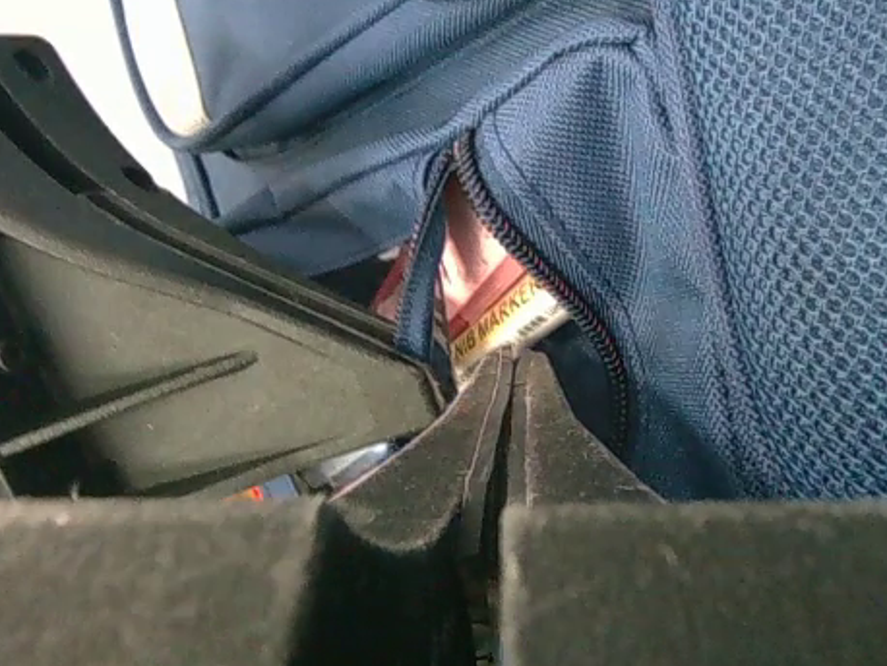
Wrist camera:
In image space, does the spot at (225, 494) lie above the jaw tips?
No
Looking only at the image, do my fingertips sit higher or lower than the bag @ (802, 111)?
Lower
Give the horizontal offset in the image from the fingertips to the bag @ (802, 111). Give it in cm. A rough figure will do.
Right by 4cm
